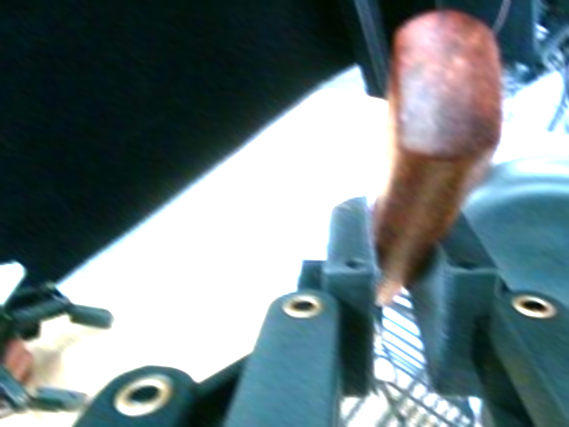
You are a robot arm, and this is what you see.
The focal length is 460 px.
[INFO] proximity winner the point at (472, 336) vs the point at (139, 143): point at (472, 336)
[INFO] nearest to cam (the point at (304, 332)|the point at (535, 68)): point at (304, 332)
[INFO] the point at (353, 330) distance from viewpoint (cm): 7.7
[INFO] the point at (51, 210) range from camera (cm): 108.1
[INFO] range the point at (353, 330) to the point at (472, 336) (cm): 2.0
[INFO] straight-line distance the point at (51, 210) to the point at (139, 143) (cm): 24.2
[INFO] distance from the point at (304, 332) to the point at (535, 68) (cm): 164.8
